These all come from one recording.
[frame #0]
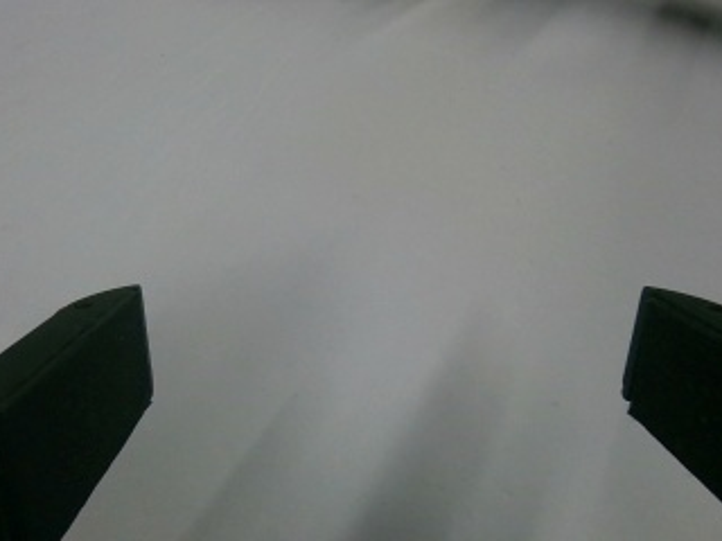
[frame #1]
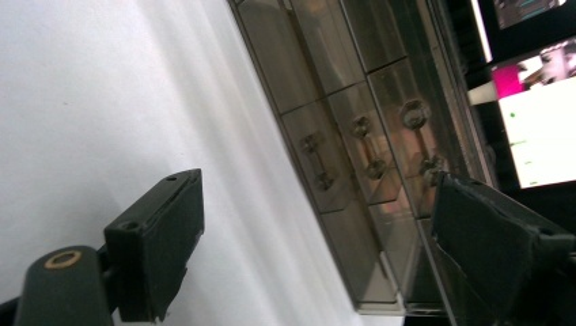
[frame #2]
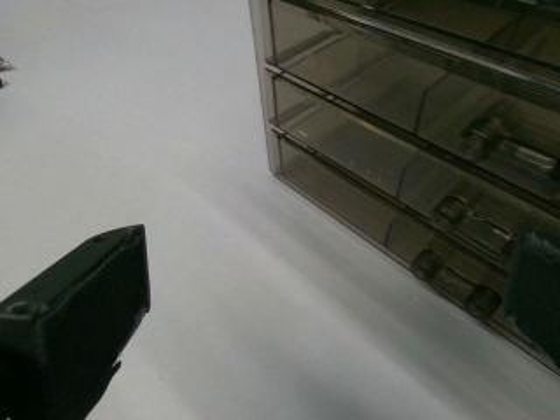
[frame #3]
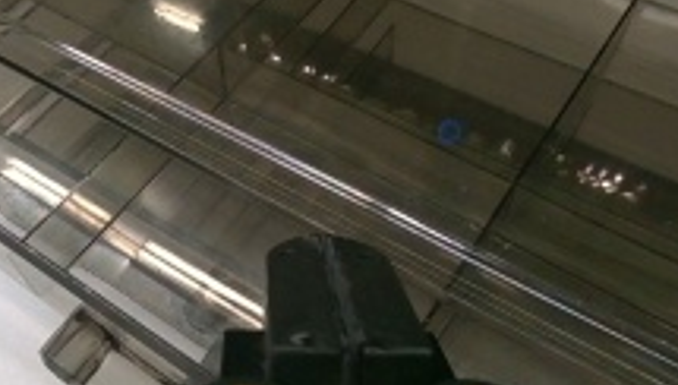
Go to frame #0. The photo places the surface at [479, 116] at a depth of 9.7 in.
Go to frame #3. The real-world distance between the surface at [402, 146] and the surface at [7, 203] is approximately 5.1 in.
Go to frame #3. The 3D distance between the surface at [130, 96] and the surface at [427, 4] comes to 6.0 in.
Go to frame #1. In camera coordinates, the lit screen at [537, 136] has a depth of 44.2 in.
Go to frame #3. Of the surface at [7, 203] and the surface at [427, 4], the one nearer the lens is the surface at [7, 203].
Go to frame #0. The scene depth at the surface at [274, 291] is 6.4 in.
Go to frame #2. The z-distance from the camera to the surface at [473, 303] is 5.7 in.
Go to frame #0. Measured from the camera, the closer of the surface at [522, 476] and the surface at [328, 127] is the surface at [522, 476].
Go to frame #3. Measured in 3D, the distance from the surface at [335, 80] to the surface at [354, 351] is 7.1 in.
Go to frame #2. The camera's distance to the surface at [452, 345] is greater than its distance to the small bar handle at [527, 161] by 2.0 in.
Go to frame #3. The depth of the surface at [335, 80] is 9.8 in.
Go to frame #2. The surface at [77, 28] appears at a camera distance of 14.5 in.
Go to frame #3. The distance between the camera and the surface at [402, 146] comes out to 9.3 in.
